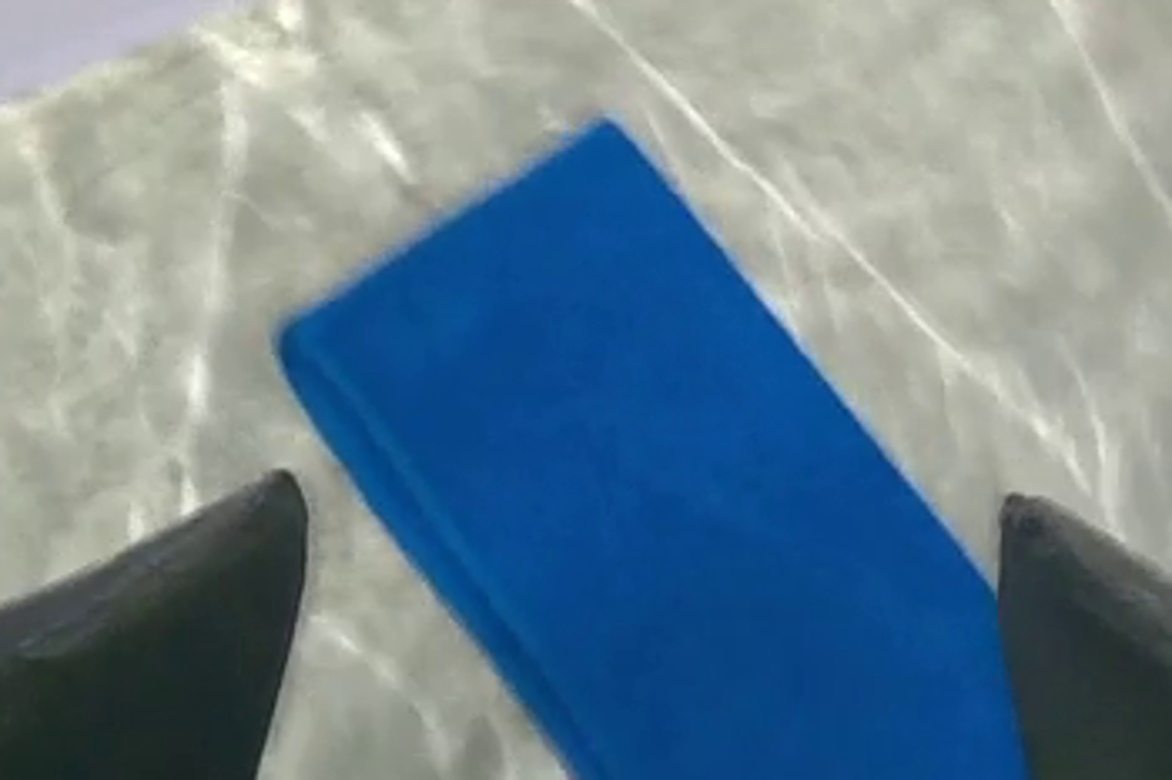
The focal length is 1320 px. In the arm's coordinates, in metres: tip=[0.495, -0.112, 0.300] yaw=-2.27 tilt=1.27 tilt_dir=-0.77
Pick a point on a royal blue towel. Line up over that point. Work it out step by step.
Royal blue towel: at (704, 590)
Where the gripper would land: (453, 750)
Error right in the picture ≈ 0.079 m
Error up in the picture ≈ 0.054 m
Picture right, in the arm's axes = (cos(yaw), sin(yaw)) = (cos(-2.27), sin(-2.27)) = (-0.644, -0.765)
Picture up, in the arm's axes = (-sin(yaw), cos(yaw)) = (0.765, -0.644)
Move = error right × picture right + error up × picture up = 0.079 × (-0.644, -0.765) + 0.054 × (0.765, -0.644) = (-0.010, -0.095) m
Goal = tip + move = (0.495, -0.112) + (-0.010, -0.095) = (0.485, -0.207) m
Distance to move = √((-0.010)² + (-0.095)²) = 0.096 m
Lined up already (within 0.02 m)? 0.096 ≥ 0.02, so no
